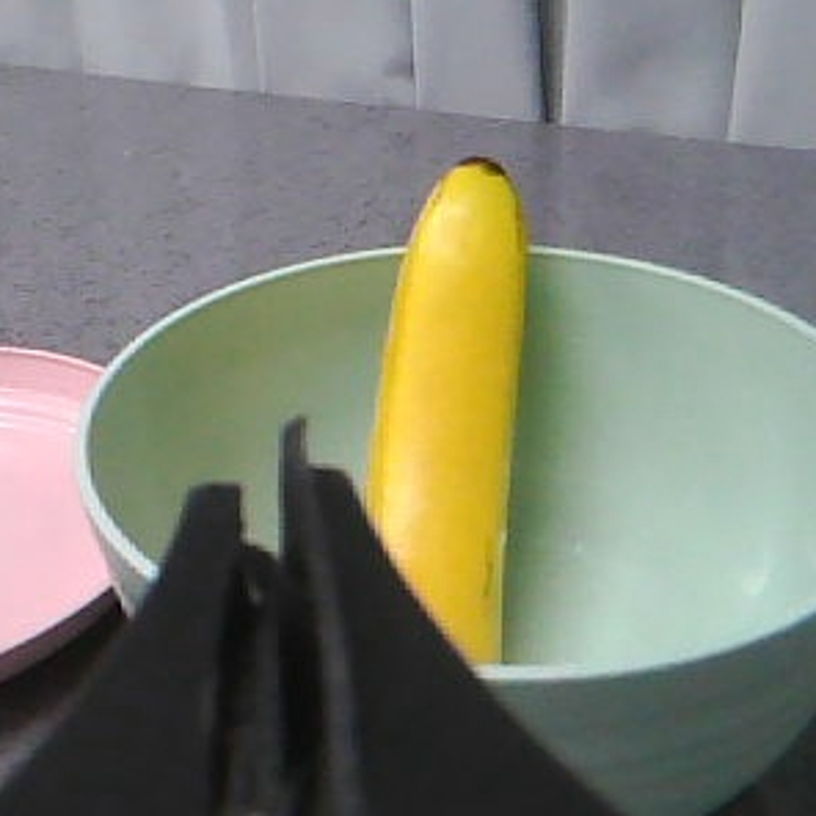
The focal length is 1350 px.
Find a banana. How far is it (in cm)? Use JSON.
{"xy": [450, 379], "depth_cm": 38.1}
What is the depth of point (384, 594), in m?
0.091
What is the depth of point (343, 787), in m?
0.071
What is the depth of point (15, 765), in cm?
37.0
